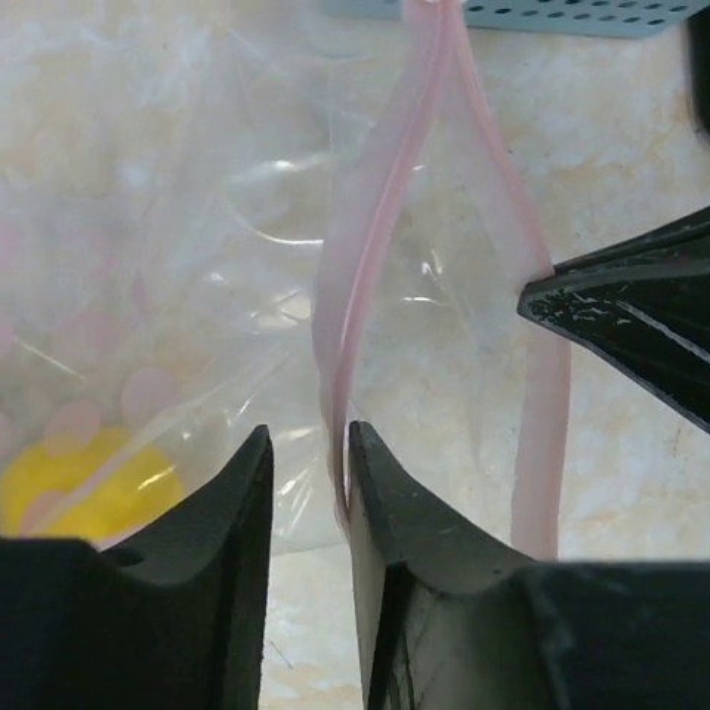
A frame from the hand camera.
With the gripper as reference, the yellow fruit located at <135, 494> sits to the left.
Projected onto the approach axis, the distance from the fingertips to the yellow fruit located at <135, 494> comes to 2.7 inches.
